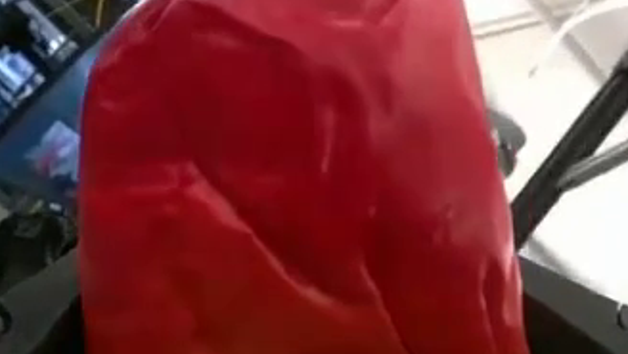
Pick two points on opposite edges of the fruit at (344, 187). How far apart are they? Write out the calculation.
Physical size ≈ 5.2 cm
Opposite edges: (79, 187), (504, 187)
Apparent size = 504 − 79 = 425 px
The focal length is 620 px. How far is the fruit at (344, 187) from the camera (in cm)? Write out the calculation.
Distance = focal length × physical size ÷ apparent size = 620 × 5.2 ÷ 425 = 7.6 cm
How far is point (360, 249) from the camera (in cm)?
7.0
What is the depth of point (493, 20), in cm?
304.8
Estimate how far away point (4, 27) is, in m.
1.181
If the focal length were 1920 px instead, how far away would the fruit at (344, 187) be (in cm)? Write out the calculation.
Distance = focal length × physical size ÷ apparent size = 1920 × 5.2 ÷ 425 = 23.5 cm
